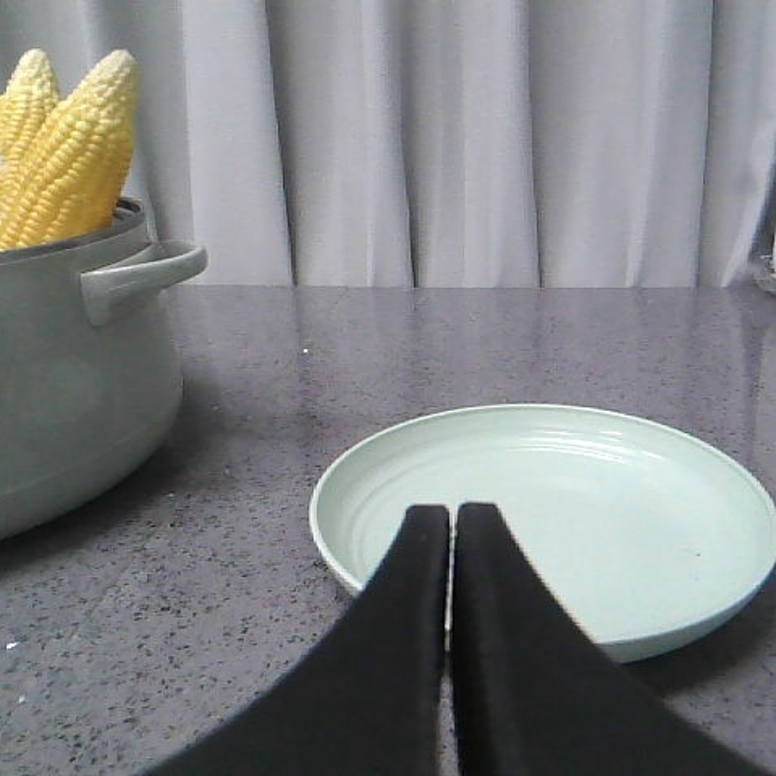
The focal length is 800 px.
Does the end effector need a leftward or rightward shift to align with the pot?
Left

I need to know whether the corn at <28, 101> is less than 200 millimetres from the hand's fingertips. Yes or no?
No

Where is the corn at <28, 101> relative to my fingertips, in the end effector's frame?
230 millimetres left / 46 millimetres up / 371 millimetres forward

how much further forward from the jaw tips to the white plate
200 millimetres

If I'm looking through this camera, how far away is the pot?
346 millimetres

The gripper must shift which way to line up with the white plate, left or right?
Right

